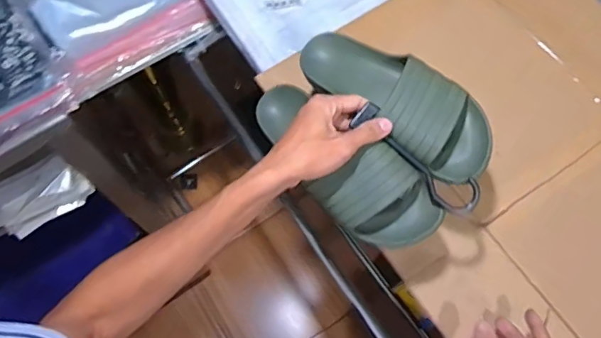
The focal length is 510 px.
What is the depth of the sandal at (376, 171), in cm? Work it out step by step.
Endpoints: (264, 93), (425, 238)
Physical size ≈ 25.0 cm
Size in the image = sqrt((425 - 264)^2 + (238 - 93)^2) = 217 px
Distance = focal length * physical size / size in the image = 510 * 25.0 / 217 = 58.8 cm
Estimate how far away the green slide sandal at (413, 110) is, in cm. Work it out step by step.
Endpoints: (312, 38), (486, 168)
Physical size ≈ 25.1 cm
Size in the image = sqrt((486 - 312)^2 + (168 - 38)^2) = 217 px
Distance = focal length * physical size / size in the image = 510 * 25.1 / 217 = 59.0 cm
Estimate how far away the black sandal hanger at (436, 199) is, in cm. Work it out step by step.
Endpoints: (354, 115), (475, 207)
Physical size ≈ 16.6 cm
Size in the image = sqrt((475 - 354)^2 + (207 - 115)^2) = 152 px
Distance = focal length * physical size / size in the image = 510 * 16.6 / 152 = 55.7 cm
